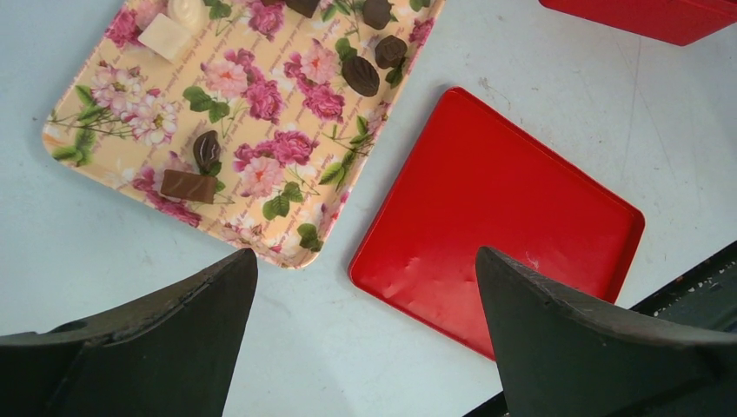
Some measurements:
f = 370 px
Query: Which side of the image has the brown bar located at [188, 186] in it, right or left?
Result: Left
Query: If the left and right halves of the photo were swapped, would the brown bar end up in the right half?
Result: Yes
